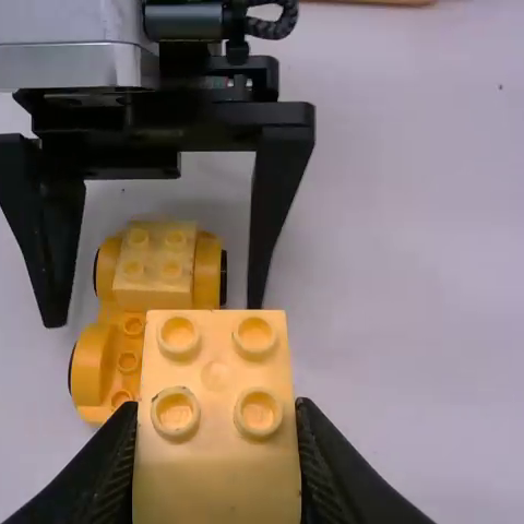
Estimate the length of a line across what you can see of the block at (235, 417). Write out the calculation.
Real span ≈ 3.1 cm
Endpoints: (138, 417), (294, 417)
Span in the image = 294 − 138 = 156 px
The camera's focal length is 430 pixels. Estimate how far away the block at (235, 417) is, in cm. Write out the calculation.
Depth = focal length × real span ÷ span in the image = 430 × 3.1 ÷ 156 = 8.5 cm
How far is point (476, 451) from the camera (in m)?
0.173
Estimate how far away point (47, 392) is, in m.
0.188
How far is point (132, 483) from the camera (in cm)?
7.9
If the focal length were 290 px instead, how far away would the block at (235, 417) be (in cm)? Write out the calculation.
Depth = focal length × real span ÷ span in the image = 290 × 3.1 ÷ 156 = 5.8 cm
